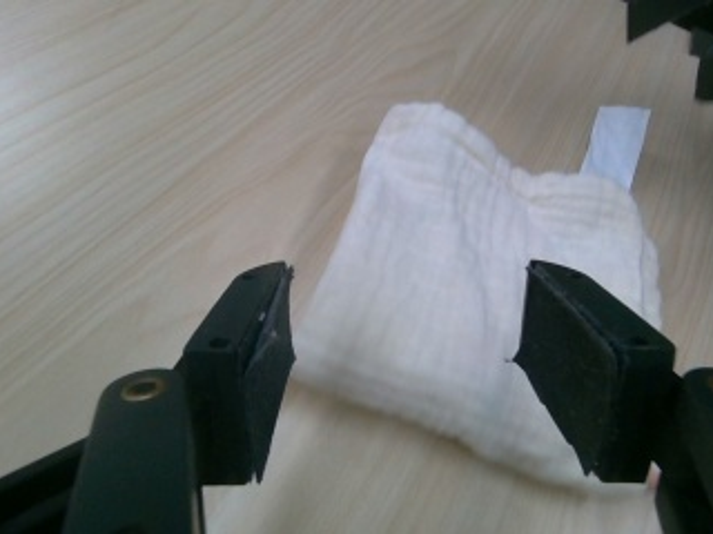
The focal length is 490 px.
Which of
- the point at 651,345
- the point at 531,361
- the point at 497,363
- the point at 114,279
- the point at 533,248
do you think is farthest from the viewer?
the point at 533,248

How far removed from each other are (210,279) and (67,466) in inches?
5.33

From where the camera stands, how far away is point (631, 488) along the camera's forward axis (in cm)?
18.0

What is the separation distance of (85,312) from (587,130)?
0.945 feet

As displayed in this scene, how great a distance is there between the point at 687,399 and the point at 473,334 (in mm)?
105

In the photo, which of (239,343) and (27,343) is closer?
(239,343)

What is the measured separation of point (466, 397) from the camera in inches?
6.33

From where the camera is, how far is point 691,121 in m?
0.324

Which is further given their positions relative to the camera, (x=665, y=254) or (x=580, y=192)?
(x=665, y=254)

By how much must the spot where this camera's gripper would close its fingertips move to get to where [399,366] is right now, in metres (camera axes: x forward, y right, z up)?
(0.047, 0.004, -0.025)

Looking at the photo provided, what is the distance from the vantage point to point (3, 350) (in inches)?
6.57

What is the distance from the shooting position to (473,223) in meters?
0.203

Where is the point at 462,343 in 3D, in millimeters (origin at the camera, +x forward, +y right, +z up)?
(166, 36, -26)

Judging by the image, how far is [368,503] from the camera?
161mm

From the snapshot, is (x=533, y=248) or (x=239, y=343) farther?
(x=533, y=248)

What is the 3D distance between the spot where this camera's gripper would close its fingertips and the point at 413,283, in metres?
0.064

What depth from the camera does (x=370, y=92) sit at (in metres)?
0.279

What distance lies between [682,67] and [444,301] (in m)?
0.331

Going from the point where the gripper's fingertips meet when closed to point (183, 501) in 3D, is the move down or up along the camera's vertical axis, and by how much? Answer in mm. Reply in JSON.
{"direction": "down", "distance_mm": 17}

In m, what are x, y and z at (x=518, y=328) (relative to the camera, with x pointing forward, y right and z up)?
(0.180, 0.060, -0.023)

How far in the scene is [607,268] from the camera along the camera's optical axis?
0.212m

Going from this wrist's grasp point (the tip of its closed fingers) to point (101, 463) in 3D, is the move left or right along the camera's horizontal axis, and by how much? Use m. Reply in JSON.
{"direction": "left", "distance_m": 0.040}

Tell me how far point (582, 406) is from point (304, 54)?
0.871 feet

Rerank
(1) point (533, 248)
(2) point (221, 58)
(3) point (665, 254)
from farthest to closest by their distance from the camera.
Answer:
(2) point (221, 58) → (3) point (665, 254) → (1) point (533, 248)

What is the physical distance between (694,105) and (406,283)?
0.296m

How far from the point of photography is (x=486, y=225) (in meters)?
0.206

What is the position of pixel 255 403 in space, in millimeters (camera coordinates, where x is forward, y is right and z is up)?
(78, -16, -22)
